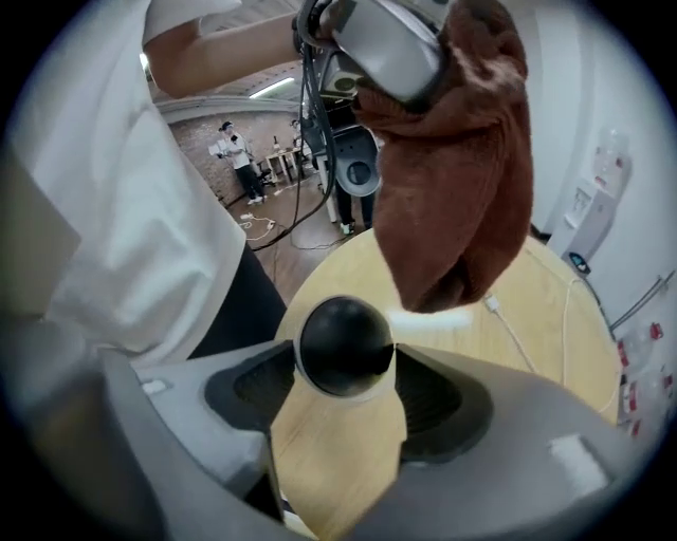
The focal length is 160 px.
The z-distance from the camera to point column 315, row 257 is 1.53 m.
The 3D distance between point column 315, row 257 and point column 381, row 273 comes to 1.34 m.
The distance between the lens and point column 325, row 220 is 1.99 m.
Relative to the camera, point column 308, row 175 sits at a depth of 3.58 m.
